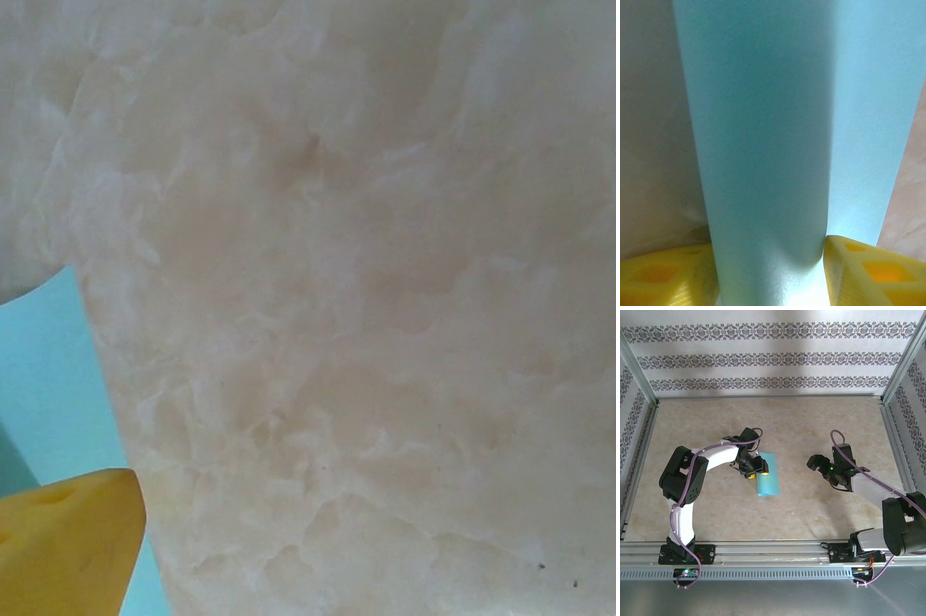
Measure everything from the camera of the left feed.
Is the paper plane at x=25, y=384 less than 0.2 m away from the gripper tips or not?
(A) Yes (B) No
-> B
